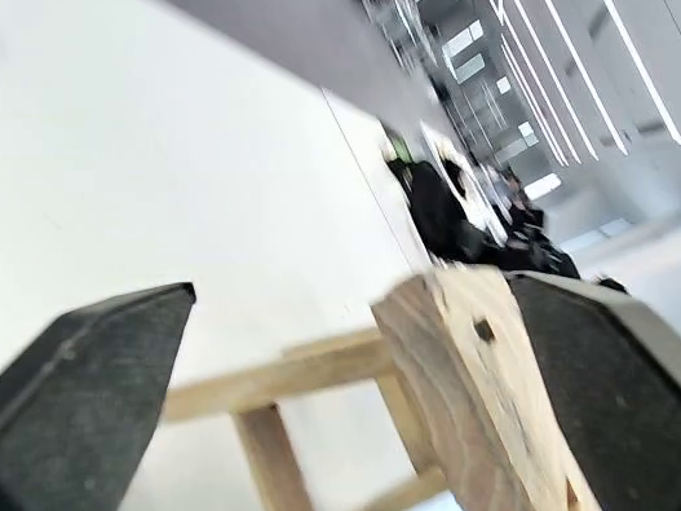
Tell me the distance between the camera and pixel x=480, y=457. Answer: Its depth is about 116 mm.
How far into the scene is pixel x=458, y=352, counting from the camera? Answer: About 126 mm.
Does the camera see pixel x=468, y=357 at a greater distance than pixel x=556, y=383? Yes or no? Answer: yes
Is pixel x=627, y=320 less than 200 mm from the camera? Yes or no? Answer: yes
